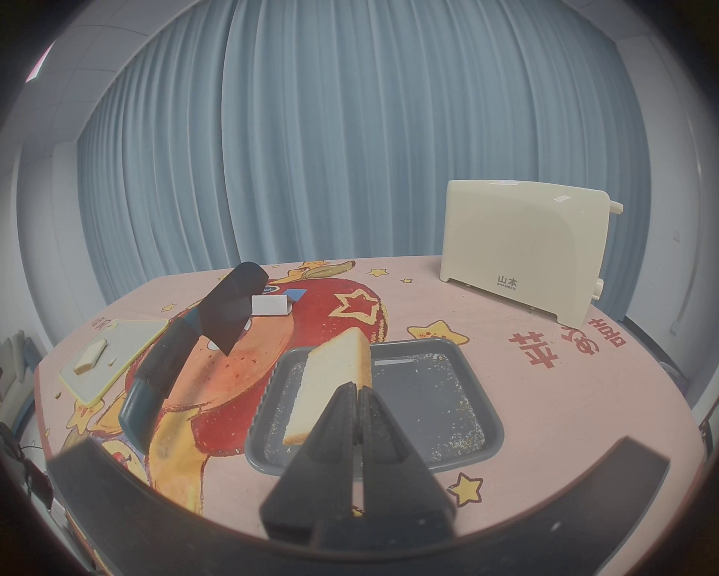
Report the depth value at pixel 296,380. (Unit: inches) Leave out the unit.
5.8

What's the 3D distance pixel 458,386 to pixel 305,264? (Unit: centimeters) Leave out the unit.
40.6

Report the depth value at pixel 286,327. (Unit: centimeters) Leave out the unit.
22.3

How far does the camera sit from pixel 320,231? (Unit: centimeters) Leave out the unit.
91.4

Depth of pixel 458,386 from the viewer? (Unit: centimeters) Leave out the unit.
12.9

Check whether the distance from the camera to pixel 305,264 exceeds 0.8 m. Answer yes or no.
no

